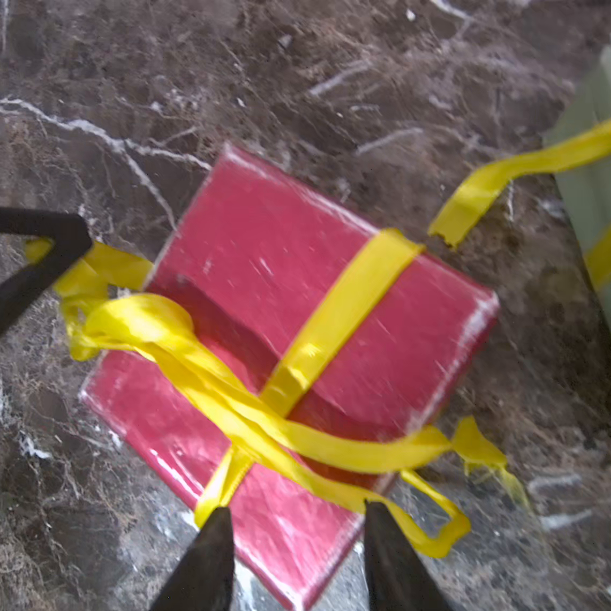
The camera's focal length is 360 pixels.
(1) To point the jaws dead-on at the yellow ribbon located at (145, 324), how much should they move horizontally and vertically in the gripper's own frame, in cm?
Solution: The in-plane displacement from the gripper axis to the yellow ribbon located at (145, 324) amounts to 6.0 cm to the left and 2.4 cm up.
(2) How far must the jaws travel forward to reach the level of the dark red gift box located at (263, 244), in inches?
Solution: Estimated 3.3 in.
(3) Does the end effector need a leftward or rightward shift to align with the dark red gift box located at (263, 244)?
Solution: I'd say left.
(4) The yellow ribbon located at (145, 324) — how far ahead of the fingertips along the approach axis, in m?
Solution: Approximately 0.061 m.
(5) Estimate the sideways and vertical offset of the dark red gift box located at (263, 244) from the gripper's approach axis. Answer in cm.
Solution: Shift 1.6 cm to the left and 4.6 cm up.
